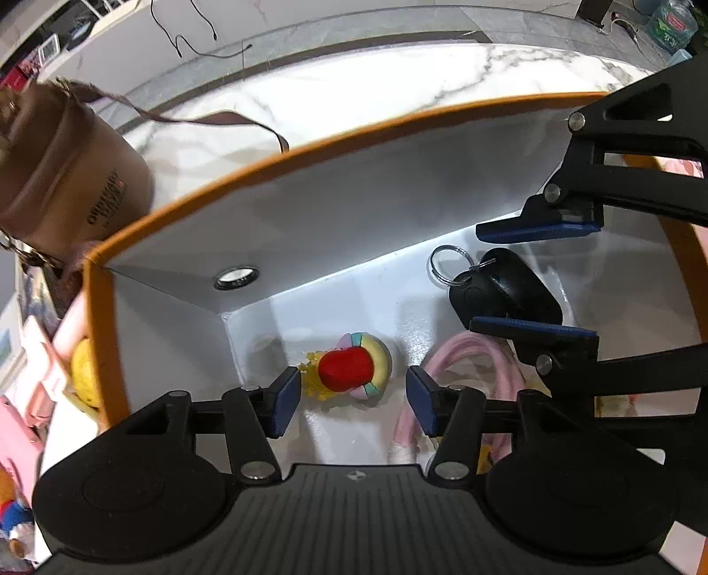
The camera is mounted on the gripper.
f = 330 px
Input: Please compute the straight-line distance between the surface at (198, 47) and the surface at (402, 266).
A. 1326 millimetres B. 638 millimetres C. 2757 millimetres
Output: A
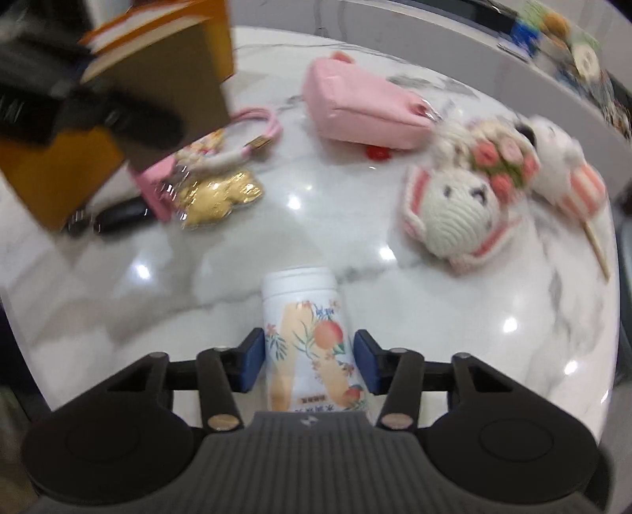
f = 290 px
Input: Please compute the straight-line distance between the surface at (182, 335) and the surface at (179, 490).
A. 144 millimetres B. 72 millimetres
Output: A
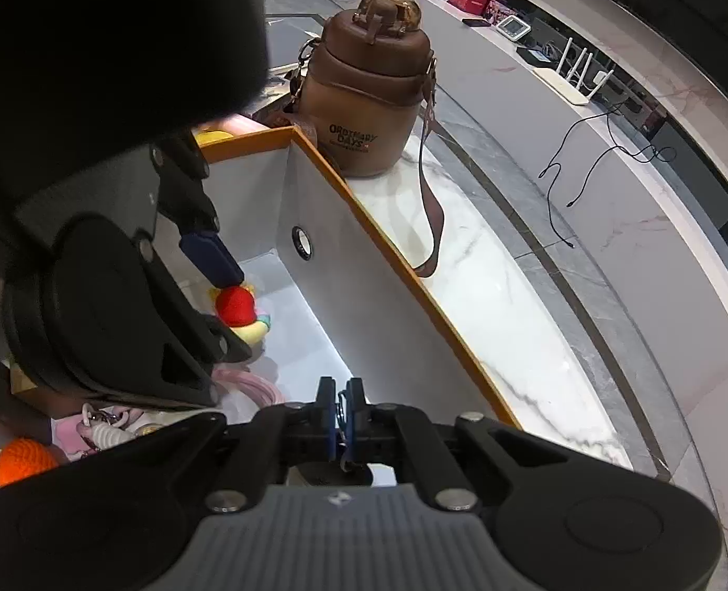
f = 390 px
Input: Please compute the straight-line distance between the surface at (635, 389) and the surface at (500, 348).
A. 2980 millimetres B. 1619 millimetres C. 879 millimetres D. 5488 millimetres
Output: C
